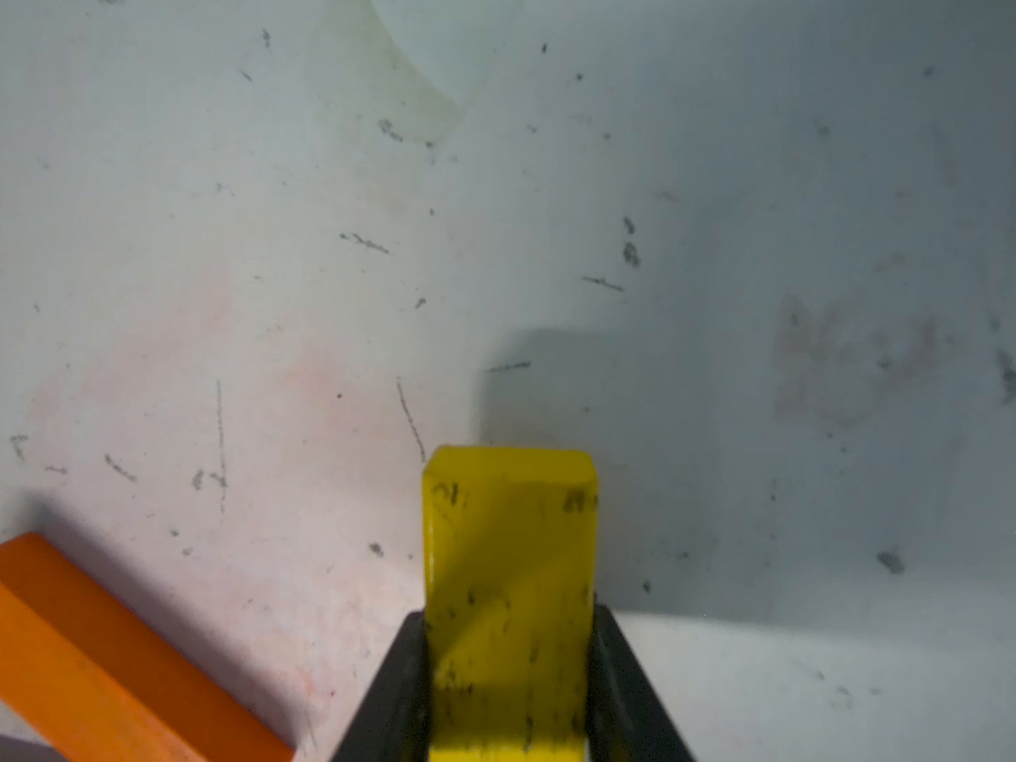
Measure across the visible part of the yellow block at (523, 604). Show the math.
Actual span ≈ 2.8 cm
Edge pixels: (426, 604), (592, 604)
Span in the image = 592 − 426 = 166 px
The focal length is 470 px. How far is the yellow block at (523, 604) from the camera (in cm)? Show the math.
Distance from the camera = focal length × actual span / span in the image = 470 × 2.8 / 166 = 7.9 cm
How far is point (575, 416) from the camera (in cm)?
9.6
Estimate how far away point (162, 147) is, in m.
0.107
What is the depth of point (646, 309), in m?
0.091
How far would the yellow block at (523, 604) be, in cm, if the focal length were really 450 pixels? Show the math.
Distance from the camera = focal length × actual span / span in the image = 450 × 2.8 / 166 = 7.6 cm
